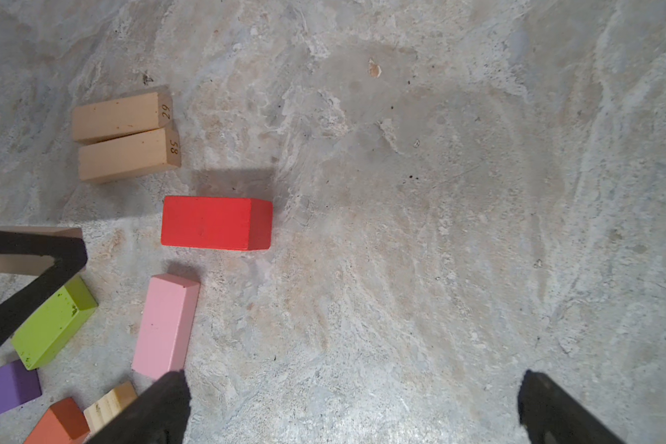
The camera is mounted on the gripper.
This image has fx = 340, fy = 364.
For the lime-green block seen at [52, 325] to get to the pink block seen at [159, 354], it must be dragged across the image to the right.
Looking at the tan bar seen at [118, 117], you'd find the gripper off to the right in this shot.
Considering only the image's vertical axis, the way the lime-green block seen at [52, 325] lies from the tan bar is down.
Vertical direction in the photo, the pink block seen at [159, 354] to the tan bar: up.
